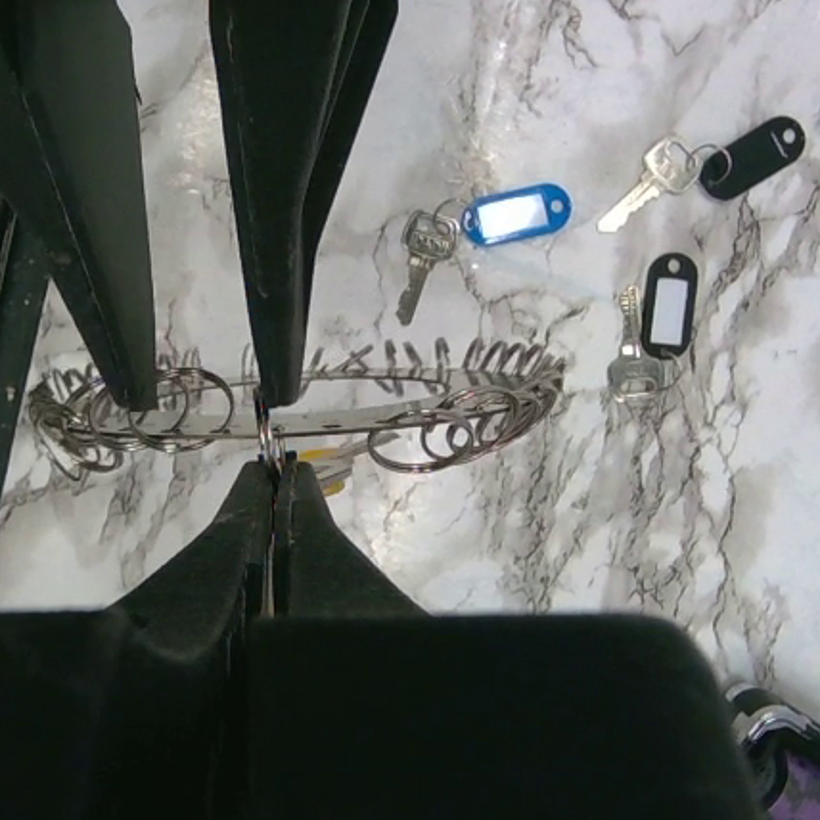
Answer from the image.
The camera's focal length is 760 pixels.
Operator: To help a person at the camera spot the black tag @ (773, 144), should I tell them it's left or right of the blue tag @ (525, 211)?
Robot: right
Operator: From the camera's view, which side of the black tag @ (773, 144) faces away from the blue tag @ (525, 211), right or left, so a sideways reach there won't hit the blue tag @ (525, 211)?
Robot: right
